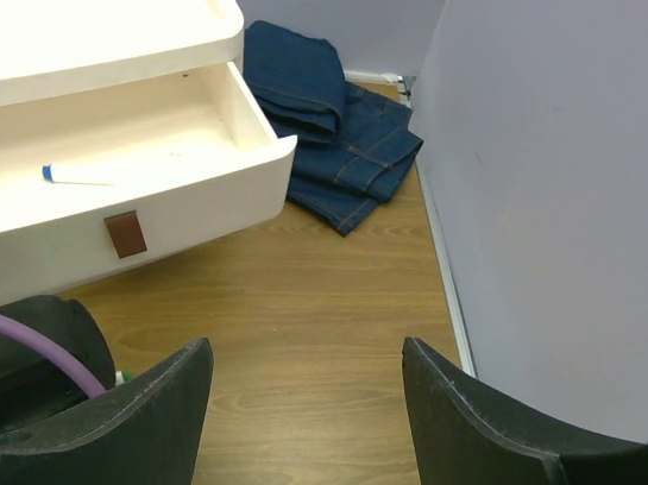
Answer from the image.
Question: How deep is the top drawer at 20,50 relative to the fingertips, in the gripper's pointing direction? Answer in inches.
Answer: ~9.7 in

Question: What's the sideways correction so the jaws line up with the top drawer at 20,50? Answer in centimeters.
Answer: 20.0 cm left

